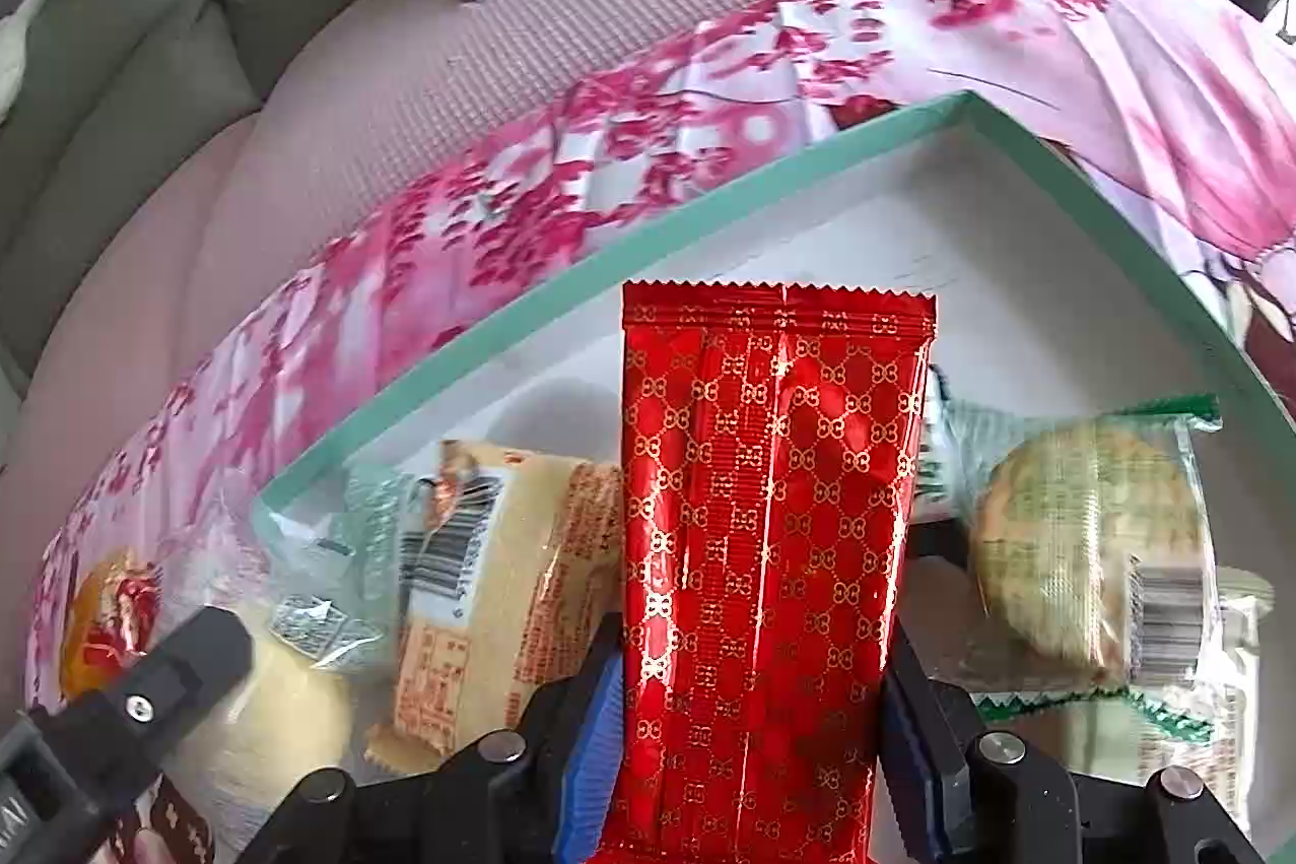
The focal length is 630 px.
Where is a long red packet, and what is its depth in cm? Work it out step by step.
Location: (773, 406)
Endpoints: (625, 582), (893, 600)
Span in the image = sqrt((893 - 625)^2 + (600 - 582)^2) = 269 px
Actual span: about 4.5 cm
Depth = focal length * actual span / span in the image = 630 * 4.5 / 269 = 10.5 cm
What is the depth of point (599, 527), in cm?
12.8
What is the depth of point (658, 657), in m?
0.100
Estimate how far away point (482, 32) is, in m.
0.298
